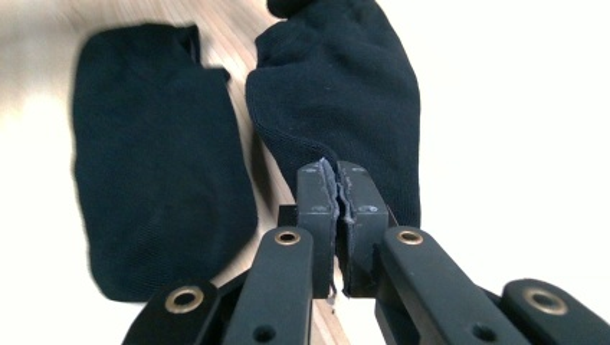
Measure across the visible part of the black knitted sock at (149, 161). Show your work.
Actual size ≈ 8.1 cm
Edges: (75, 174), (239, 146)
Size in the image = √((239 − 75)² + (174 − 146)²) = 166 px
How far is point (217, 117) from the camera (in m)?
0.16
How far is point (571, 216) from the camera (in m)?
0.13
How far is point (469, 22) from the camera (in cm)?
19.5
